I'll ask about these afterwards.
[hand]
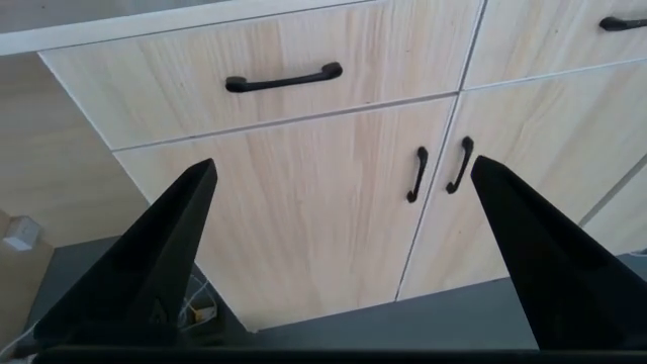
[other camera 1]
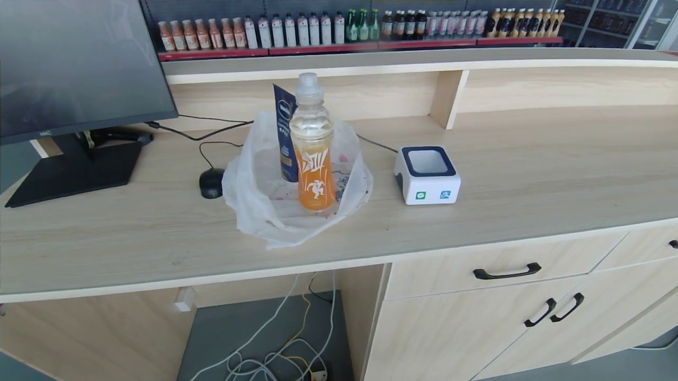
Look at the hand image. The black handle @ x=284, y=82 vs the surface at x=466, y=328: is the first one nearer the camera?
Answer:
yes
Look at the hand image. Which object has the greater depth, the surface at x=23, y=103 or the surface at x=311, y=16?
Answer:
surface at x=23, y=103
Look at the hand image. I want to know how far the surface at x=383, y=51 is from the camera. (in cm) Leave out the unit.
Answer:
33
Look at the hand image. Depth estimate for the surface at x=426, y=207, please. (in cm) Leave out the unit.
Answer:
62
